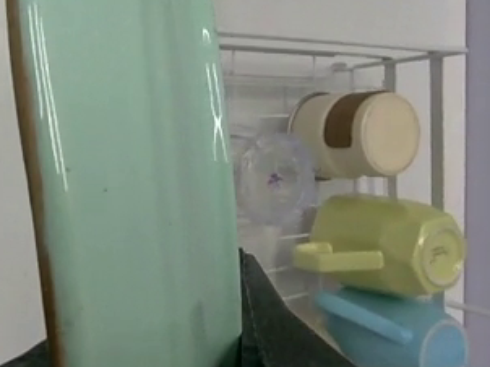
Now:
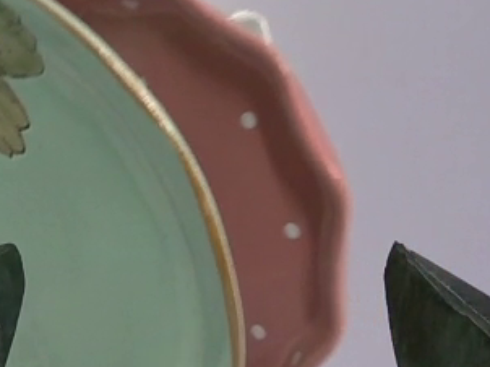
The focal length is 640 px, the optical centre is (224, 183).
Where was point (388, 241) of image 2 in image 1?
out of view
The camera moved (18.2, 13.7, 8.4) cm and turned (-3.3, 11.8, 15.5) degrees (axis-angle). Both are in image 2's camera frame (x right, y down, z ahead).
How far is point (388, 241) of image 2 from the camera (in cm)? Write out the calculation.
In image 1: out of view, so can't triangulate
Depth by eye ≈ 58.9 cm
